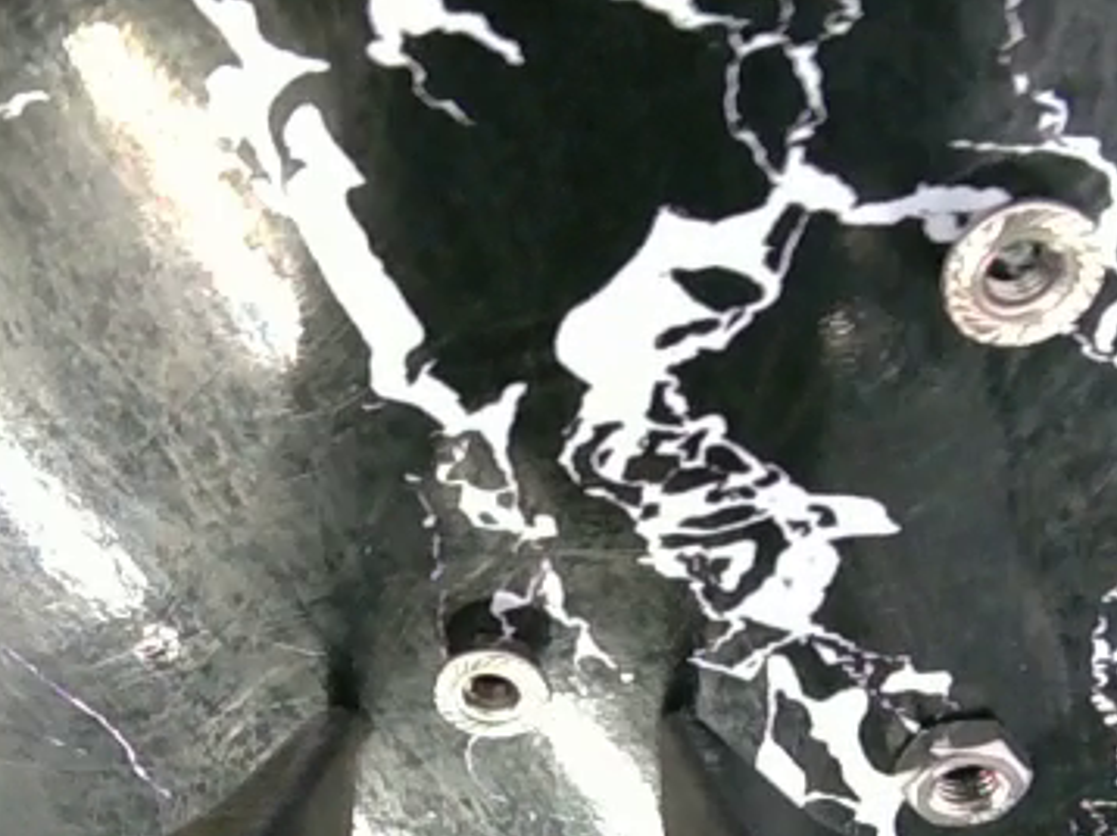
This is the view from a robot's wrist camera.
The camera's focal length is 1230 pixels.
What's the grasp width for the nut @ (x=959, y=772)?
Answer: about 1.4 cm
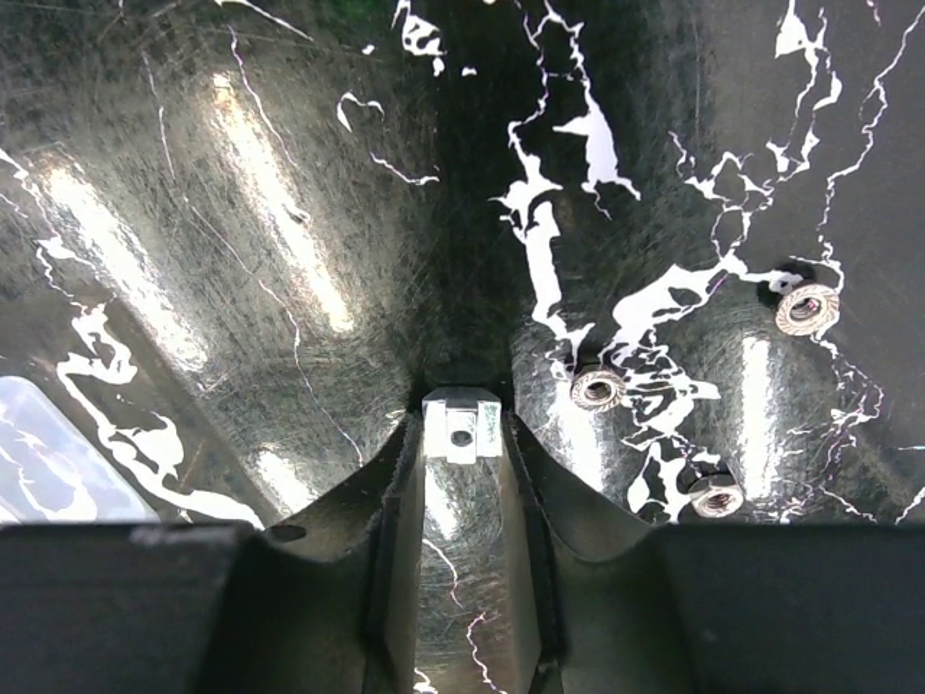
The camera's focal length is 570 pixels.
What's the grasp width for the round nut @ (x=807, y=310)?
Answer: about 1.3 cm
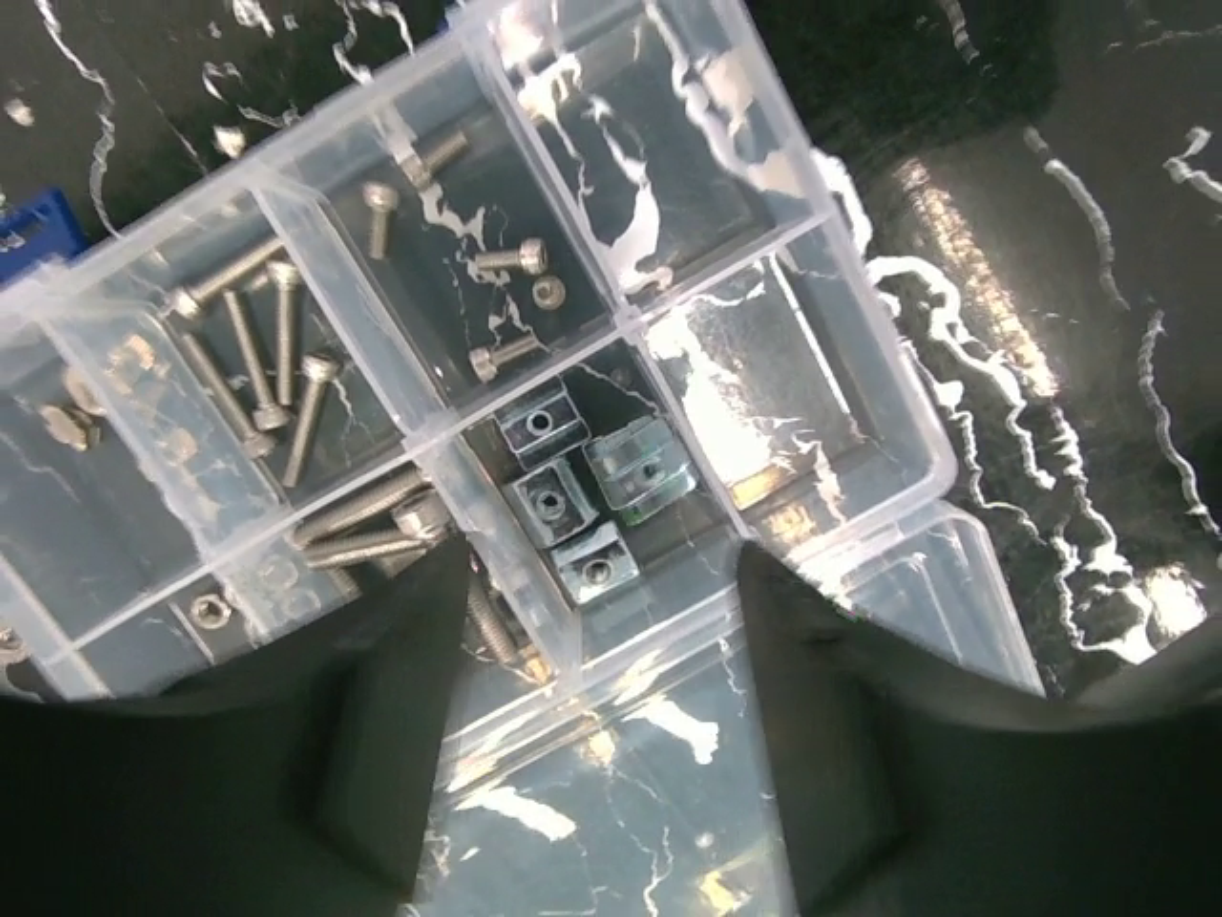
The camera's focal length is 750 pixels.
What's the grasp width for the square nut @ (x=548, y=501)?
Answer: about 1.7 cm
